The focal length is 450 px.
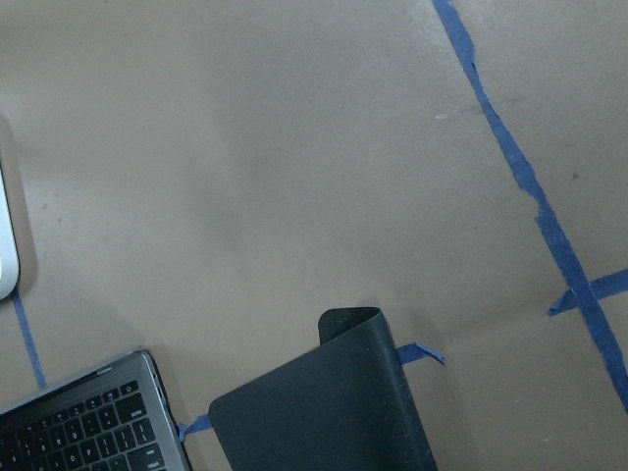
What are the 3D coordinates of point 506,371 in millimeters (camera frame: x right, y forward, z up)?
(105, 247, -75)

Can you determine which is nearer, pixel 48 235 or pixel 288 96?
pixel 288 96

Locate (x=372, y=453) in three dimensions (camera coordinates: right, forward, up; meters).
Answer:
(0.033, 0.261, -0.127)

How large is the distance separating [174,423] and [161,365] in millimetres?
42

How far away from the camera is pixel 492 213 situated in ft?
0.82

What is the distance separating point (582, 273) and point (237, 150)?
21.9cm

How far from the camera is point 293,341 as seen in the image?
0.964ft

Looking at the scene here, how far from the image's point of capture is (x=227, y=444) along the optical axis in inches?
12.19

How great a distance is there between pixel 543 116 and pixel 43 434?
0.42 meters

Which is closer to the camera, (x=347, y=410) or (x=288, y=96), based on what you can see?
(x=347, y=410)

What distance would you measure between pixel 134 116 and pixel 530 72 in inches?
10.66

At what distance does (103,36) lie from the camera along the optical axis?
0.35 meters

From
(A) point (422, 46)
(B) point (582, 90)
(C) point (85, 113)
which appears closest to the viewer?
(B) point (582, 90)

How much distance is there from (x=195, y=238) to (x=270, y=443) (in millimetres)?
146

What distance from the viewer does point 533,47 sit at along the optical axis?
0.798ft

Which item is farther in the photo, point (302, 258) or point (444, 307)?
point (302, 258)

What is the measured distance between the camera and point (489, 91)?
251mm

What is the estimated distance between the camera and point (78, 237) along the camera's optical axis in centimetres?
36.3

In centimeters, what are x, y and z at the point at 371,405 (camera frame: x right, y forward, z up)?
(3.2, 26.0, -9.8)

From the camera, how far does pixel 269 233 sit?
301mm

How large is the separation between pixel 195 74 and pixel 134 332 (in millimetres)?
195

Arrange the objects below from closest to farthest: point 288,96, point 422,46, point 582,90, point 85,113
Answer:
point 582,90, point 422,46, point 288,96, point 85,113

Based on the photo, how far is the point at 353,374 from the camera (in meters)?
0.27
